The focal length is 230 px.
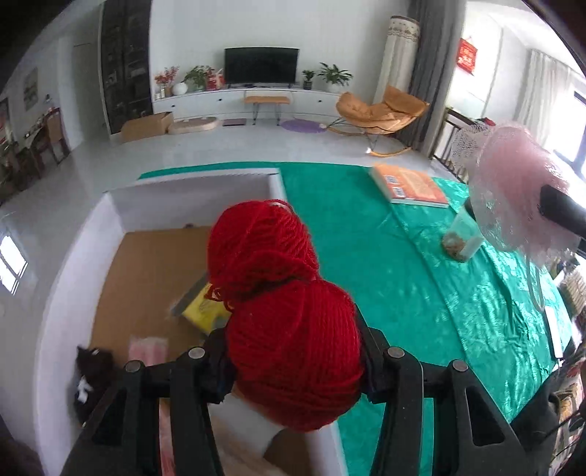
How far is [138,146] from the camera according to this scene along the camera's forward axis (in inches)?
72.30

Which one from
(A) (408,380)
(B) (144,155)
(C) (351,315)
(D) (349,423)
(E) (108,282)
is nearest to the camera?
(A) (408,380)

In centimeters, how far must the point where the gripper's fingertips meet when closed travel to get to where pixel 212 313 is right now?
14.5

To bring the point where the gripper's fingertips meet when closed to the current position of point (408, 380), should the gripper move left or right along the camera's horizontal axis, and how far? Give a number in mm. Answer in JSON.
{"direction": "right", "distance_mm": 38}

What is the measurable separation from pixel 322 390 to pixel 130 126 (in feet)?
9.806

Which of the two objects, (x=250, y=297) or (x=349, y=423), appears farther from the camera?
(x=349, y=423)

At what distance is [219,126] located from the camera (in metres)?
2.152

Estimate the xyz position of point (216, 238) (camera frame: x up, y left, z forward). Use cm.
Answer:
(0.6, 3.5, 9.5)

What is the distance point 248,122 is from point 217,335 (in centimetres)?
268.5

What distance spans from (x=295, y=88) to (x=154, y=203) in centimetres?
266.4

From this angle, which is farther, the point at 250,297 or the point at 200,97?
the point at 200,97

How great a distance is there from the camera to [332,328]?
7.8cm

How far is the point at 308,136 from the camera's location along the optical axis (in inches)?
81.01

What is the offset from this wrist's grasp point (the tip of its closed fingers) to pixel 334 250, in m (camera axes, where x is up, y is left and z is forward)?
(0.037, -0.061, 0.221)

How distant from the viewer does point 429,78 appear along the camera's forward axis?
1.629 metres

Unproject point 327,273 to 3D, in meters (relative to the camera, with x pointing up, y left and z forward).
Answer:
(-0.032, -0.045, 0.320)

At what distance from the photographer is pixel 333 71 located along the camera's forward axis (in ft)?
6.702

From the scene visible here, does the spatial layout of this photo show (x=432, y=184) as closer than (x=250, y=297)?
No

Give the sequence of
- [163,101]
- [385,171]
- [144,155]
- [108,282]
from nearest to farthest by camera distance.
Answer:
[108,282], [385,171], [144,155], [163,101]

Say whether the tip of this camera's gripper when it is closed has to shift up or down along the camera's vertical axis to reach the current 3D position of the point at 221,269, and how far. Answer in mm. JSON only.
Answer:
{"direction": "up", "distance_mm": 27}

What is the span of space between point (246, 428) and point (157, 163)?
6.741 feet

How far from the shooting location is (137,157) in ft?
5.452

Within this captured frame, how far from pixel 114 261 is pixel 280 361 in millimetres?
392

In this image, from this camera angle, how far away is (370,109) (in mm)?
1777

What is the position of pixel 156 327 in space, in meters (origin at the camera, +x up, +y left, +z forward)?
(-0.101, 0.186, 0.248)

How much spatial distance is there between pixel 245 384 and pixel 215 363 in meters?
0.014

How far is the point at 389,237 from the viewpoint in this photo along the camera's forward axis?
386mm
